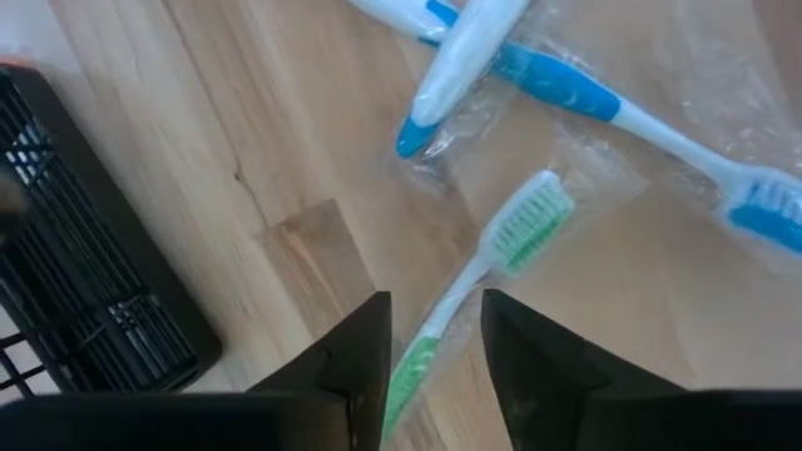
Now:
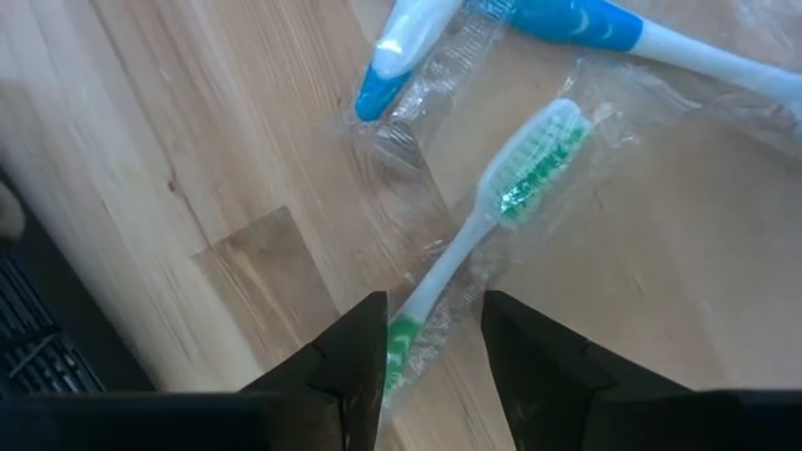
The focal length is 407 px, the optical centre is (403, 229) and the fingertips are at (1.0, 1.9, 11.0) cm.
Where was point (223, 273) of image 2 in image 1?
[279, 251]
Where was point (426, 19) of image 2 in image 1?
[455, 84]
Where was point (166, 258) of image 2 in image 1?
[230, 235]
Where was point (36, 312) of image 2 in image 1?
[126, 274]
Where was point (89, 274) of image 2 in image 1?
[164, 244]
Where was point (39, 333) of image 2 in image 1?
[129, 294]
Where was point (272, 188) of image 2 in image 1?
[322, 183]
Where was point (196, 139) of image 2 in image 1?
[258, 137]
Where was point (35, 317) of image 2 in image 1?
[125, 278]
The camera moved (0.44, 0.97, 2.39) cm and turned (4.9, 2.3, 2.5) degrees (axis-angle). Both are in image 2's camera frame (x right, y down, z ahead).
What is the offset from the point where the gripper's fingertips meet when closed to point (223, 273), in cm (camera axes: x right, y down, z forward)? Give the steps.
Match in image 1: (279, 251)
Lens distortion: small
Corrected for the turn = (279, 251) rotated by (-4.9, -2.3, -2.5) degrees = (262, 293)
Parallax in x = 262 - 223 = 39 px
Pixels from centre = 262 - 403 = -141 px
Depth = (focal length * move right - pixels from centre * move ahead) / parallax = (407 * 0.44 - (-141) * 2.39) / 39 = (179.08 - (-336.99)) / 39 = 516.07 / 39 = 13.2 cm
Right of the camera = (x - centre x) * depth / focal length = (223 - 403) * 13.2 / 407 = -5.8 cm
Down from the camera = (y - centre y) * depth / focal length = (273 - 229) * 13.2 / 407 = 1.4 cm
From the fingertips = (right, down, depth) - fingertips = (-5.8, 1.4, 13.2) - (1.0, 1.9, 11.0) = (-6.8, -0.5, 2.2) cm
Between the fingers? no
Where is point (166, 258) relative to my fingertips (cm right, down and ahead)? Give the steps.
Match in image 1: (230, 235)
Lens distortion: small
Corrected for the turn = (230, 235) rotated by (-4.9, -2.3, -2.5) degrees = (210, 278)
Parallax in x = 210 - 166 = 44 px
Pixels from centre = 210 - 403 = -193 px
Depth = (focal length * move right - pixels from centre * move ahead) / parallax = (407 * 0.44 - (-193) * 2.39) / 44 = (179.08 - (-461.27)) / 44 = 640.35 / 44 = 14.6 cm
Right of the camera = (x - centre x) * depth / focal length = (166 - 403) * 14.6 / 407 = -8.5 cm
Down from the camera = (y - centre y) * depth / focal length = (258 - 229) * 14.6 / 407 = 1.0 cm
From the fingertips = (right, down, depth) - fingertips = (-8.5, 1.0, 14.6) - (1.0, 1.9, 11.0) = (-9.5, -0.9, 3.6) cm
Between the fingers? no
